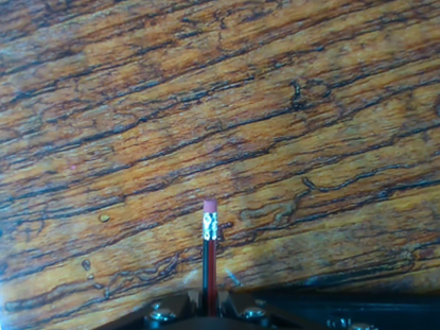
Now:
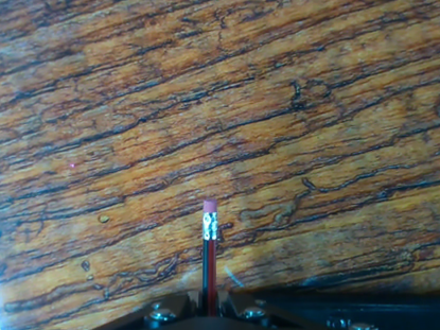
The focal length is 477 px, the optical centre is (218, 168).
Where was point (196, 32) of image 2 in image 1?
[196, 32]
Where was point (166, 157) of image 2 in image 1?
[167, 157]
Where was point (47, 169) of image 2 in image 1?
[47, 168]
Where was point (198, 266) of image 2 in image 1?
[198, 266]
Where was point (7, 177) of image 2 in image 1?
[8, 177]
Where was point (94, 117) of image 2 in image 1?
[95, 117]
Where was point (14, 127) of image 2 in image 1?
[14, 127]
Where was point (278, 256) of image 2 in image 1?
[278, 255]
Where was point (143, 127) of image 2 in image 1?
[143, 127]
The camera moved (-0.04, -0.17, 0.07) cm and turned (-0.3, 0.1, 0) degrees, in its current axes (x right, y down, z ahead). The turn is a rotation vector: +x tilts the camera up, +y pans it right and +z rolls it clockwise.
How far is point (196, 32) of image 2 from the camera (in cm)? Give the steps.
Match in image 1: (196, 32)
Lens distortion: small
Without the rotation = (196, 32) rotated by (0.3, -0.1, 0) degrees = (195, 29)
Parallax in y = 29 - 32 = -3 px, too small to triangulate
Depth: about 30.8 cm
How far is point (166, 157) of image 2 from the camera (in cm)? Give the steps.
Match in image 1: (167, 157)
Lens distortion: small
Without the rotation = (167, 157) rotated by (0.3, -0.1, 0) degrees = (166, 154)
Parallax in y = 154 - 157 = -3 px, too small to triangulate
Depth: about 31.2 cm
